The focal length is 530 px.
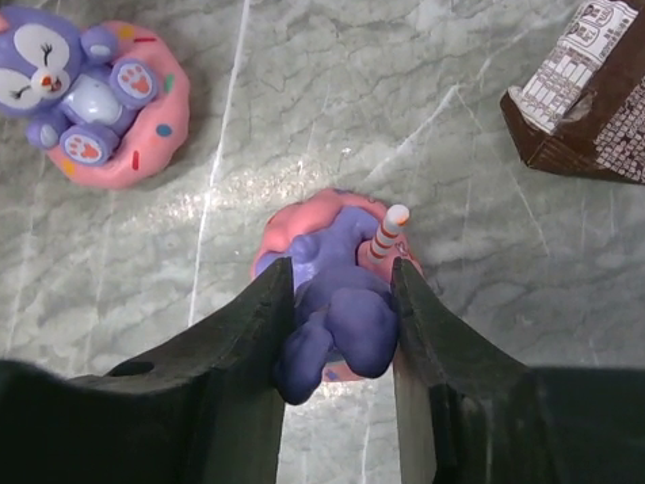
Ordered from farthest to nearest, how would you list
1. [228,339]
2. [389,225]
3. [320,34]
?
[320,34], [389,225], [228,339]

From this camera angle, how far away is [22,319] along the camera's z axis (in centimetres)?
23.1

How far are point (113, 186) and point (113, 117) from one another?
0.027m

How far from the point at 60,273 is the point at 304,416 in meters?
0.182

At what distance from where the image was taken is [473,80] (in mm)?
185

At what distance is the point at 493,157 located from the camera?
0.185 meters

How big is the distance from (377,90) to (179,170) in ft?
0.272

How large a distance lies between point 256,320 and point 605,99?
12.8 centimetres

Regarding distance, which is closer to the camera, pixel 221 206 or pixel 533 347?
pixel 533 347

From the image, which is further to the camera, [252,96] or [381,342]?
[252,96]

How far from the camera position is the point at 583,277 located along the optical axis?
0.596 feet

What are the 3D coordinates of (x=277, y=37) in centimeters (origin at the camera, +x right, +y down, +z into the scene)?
(-1.7, -7.8, 19.9)

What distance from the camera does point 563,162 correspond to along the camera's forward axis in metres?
0.166

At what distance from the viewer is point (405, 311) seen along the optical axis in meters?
0.109

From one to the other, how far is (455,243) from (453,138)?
3.8 centimetres

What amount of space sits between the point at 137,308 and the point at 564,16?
0.639 ft

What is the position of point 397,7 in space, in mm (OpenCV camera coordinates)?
(28, -86, 189)

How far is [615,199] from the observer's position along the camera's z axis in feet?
0.582

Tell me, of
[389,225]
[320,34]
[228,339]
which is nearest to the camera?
[228,339]

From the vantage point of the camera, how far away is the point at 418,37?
0.617 ft

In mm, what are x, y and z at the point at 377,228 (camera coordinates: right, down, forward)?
(18, -5, 176)

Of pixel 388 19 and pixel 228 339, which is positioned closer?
pixel 228 339

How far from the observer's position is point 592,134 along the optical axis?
0.159 meters
